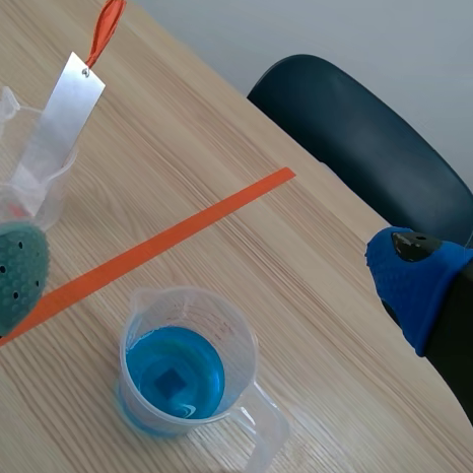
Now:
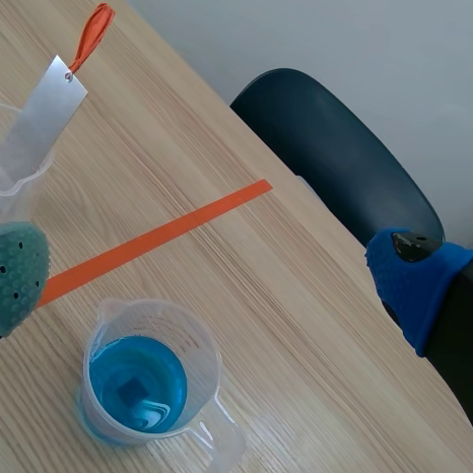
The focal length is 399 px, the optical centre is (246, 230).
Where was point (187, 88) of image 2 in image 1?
[202, 83]
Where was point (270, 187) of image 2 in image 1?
[293, 174]
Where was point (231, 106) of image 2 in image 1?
[248, 96]
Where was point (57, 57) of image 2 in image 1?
[72, 53]
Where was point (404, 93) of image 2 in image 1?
[424, 73]
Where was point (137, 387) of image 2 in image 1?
[174, 378]
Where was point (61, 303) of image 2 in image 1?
[94, 299]
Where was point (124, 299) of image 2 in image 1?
[155, 293]
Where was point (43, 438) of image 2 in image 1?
[85, 432]
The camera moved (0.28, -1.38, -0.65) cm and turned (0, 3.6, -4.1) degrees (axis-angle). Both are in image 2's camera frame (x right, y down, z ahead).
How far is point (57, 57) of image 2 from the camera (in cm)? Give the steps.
In image 1: (72, 53)
Lens distortion: small
Without the rotation = (72, 53) rotated by (0, -3.6, 4.1) degrees = (55, 35)
Shift in y = 35 - 57 = -22 px
Pixels from centre = 35 - 230 = -195 px
Depth = (focal length · move down - pixels from centre · move ahead) / shift = (399 · (-1.38) - (-195) · (-0.65)) / (-22) = (-550.62 - 126.75) / (-22) = -677.37 / (-22) = 30.8 cm
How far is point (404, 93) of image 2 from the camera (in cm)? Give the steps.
In image 1: (424, 73)
Lens distortion: small
Without the rotation = (424, 73) rotated by (0, -3.6, 4.1) degrees = (405, 89)
Shift in y = 89 - 93 = -4 px, too small to triangulate
Estimated depth ≈ 125.4 cm
